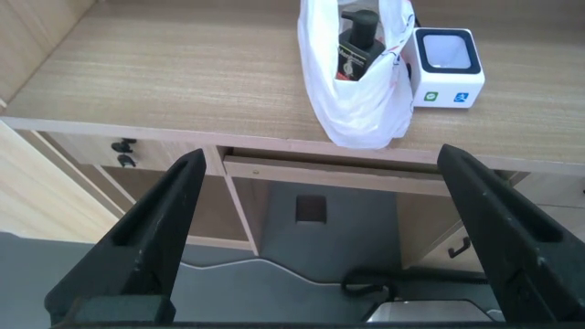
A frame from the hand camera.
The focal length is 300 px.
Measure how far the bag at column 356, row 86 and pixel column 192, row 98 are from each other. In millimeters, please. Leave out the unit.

271

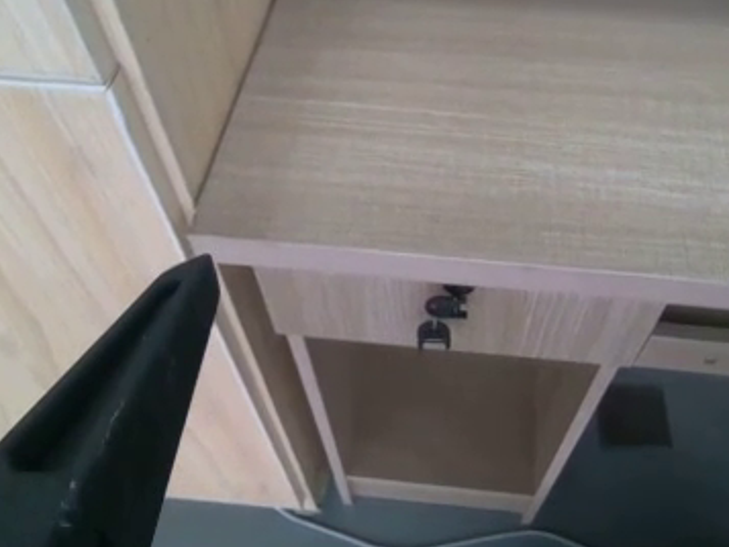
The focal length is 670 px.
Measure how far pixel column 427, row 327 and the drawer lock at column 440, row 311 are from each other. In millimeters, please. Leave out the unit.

19

